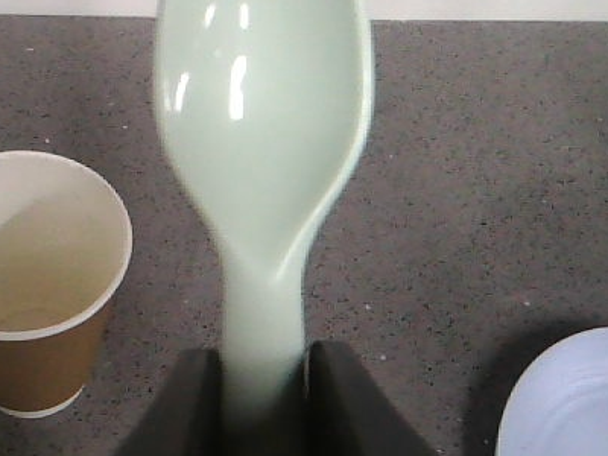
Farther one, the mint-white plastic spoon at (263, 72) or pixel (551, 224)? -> pixel (551, 224)
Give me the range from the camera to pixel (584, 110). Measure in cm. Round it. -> 62
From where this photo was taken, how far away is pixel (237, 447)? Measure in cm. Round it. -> 11
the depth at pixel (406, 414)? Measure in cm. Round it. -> 44
